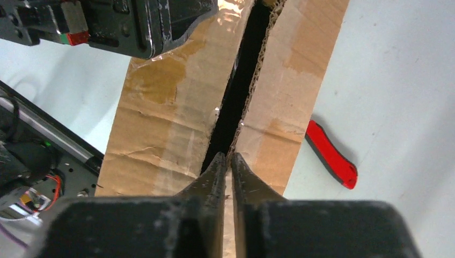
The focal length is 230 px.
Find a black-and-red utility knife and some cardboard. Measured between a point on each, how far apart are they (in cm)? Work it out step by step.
Black-and-red utility knife: at (340, 166), depth ≈ 39.3 cm
Cardboard: at (174, 86), depth ≈ 14.1 cm
Gap across the image ≈ 24.1 cm
Depth gap = 39.3 - 14.1 = 25.2 cm
Total distance = sqrt(gap across the image^2 + depth gap^2) = sqrt(24.1^2 + 25.2^2) = 34.9 cm
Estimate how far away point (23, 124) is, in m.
0.34
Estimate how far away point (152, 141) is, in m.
0.14
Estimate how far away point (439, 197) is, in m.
0.45
